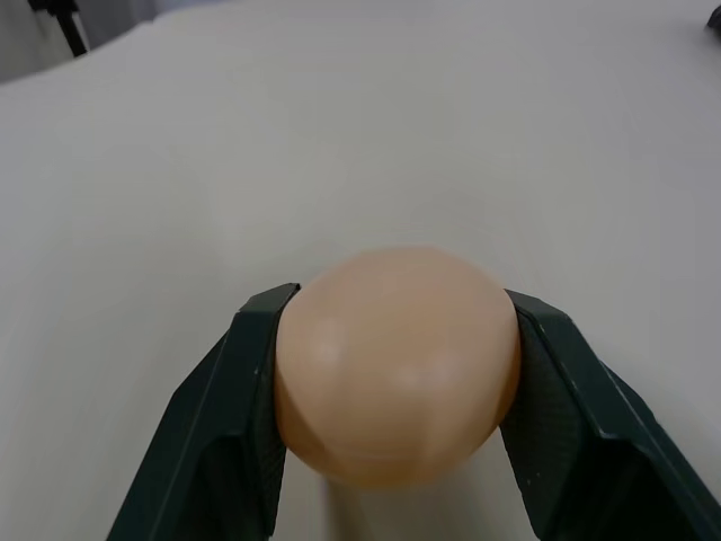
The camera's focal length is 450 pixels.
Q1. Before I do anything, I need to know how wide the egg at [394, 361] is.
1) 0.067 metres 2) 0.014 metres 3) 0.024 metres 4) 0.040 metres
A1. 4) 0.040 metres

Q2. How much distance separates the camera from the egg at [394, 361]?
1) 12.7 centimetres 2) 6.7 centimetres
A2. 2) 6.7 centimetres

